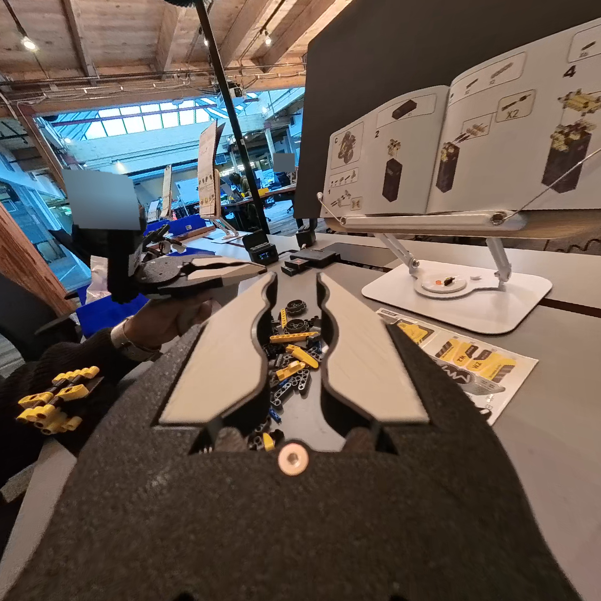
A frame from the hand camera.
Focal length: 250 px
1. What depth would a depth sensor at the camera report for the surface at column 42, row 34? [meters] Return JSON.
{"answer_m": 3.45}
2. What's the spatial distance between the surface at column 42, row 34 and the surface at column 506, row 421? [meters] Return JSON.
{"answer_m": 6.18}
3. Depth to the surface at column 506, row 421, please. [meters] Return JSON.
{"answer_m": 0.21}
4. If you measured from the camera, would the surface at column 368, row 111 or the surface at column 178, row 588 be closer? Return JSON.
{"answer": "surface at column 178, row 588"}
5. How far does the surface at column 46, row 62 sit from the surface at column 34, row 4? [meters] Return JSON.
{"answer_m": 1.14}
